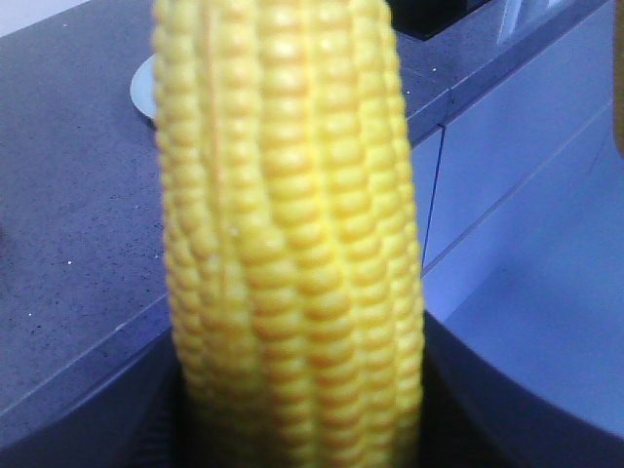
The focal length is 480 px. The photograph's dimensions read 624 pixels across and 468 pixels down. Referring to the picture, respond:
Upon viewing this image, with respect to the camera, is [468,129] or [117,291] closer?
[117,291]

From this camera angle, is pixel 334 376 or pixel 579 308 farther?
pixel 579 308

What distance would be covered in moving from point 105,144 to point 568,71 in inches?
31.26

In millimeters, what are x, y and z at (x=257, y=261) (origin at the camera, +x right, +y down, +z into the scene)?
(-7, 8, 83)

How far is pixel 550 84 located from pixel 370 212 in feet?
2.901

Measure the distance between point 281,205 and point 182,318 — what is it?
0.029 m

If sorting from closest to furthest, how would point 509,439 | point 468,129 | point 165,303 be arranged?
point 509,439
point 165,303
point 468,129

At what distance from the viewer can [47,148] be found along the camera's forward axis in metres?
0.591

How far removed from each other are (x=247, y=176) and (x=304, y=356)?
0.106 ft

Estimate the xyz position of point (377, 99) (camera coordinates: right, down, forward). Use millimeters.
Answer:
(14, -20, 83)

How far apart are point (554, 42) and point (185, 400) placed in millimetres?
844

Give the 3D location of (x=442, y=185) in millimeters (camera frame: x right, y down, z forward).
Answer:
(223, -46, 749)

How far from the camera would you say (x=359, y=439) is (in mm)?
88

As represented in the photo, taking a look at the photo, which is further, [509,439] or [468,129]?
[468,129]

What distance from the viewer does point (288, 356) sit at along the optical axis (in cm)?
8.3

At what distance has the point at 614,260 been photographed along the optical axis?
1.491 metres

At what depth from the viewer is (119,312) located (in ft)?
1.359

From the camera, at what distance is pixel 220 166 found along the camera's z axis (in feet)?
0.266

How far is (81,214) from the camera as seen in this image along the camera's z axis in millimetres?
507

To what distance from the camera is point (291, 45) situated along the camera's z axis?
0.073 m

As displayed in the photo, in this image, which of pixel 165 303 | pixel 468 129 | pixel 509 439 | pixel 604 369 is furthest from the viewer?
pixel 604 369

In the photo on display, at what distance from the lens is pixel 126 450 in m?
0.066

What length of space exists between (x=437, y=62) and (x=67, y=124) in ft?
1.661
